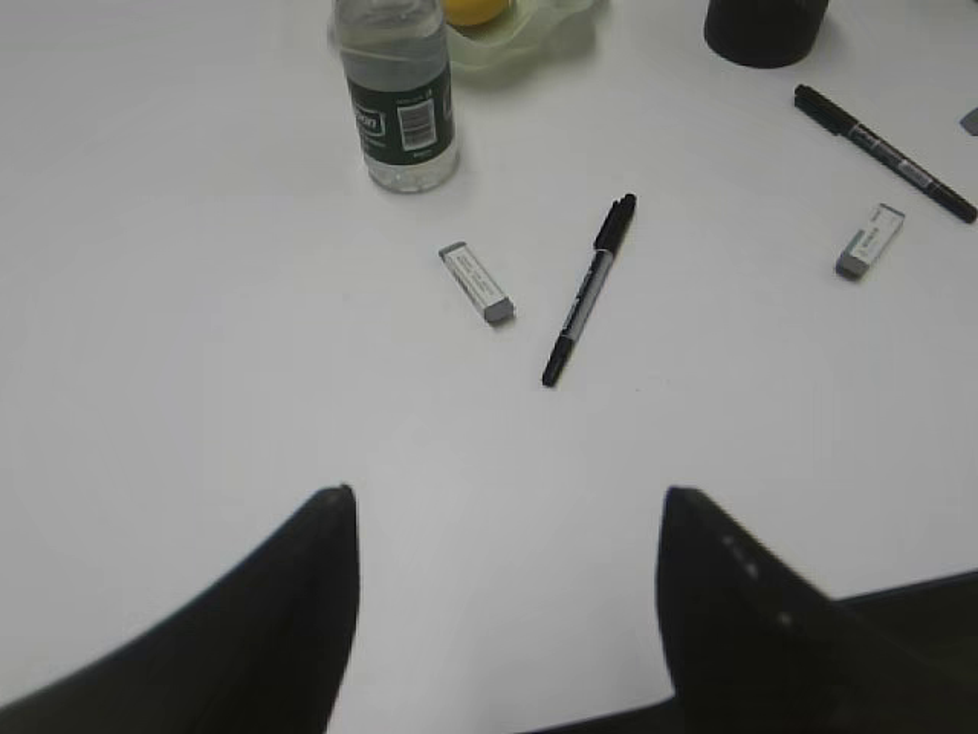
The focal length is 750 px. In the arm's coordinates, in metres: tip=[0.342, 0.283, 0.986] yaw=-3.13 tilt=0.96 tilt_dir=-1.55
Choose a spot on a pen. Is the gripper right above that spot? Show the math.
Pen: at (592, 288)
Spot straight below the gripper: (496, 726)
Gap right in the picture: about 0.050 m
Gap up in the picture: about 0.214 m
Picture right, in the arm's axes = (cos(yaw), sin(yaw)) = (cos(-3.13), sin(-3.13)) = (-1.000, -0.012)
Picture up, in the arm's axes = (-sin(yaw), cos(yaw)) = (0.012, -1.000)
Move = gap right * picture right + gap up * picture up = 0.050 * (-1.000, -0.012) + 0.214 * (0.012, -1.000) = (-0.047, -0.215) m
Goal = tip + move = (0.342, 0.283) + (-0.047, -0.215) = (0.295, 0.068) m
Distance to move = sqrt((-0.047)^2 + (-0.215)^2) = 0.220 m
Lined up (within 0.02 m)? 0.220 >= 0.02, so no
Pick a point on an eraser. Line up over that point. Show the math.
Eraser: at (476, 282)
Spot straight below the gripper: (496, 726)
Gap right in the picture: about -0.013 m
Gap up in the picture: about 0.217 m
Picture right, in the arm's axes = (cos(yaw), sin(yaw)) = (cos(-3.13), sin(-3.13)) = (-1.000, -0.012)
Picture up, in the arm's axes = (-sin(yaw), cos(yaw)) = (0.012, -1.000)
Move = gap right * picture right + gap up * picture up = -0.013 * (-1.000, -0.012) + 0.217 * (0.012, -1.000) = (0.016, -0.217) m
Goal = tip + move = (0.342, 0.283) + (0.016, -0.217) = (0.358, 0.066) m
Distance to move = sqrt(0.016^2 + (-0.217)^2) = 0.218 m
Already lined up (within 0.02 m)? 0.218 >= 0.02, so no
